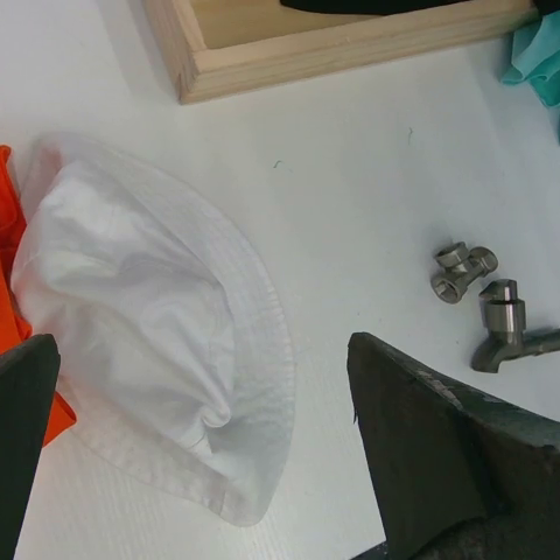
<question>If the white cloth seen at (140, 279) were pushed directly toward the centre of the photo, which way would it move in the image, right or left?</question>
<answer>right</answer>
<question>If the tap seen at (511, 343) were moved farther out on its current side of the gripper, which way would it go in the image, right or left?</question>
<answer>right</answer>
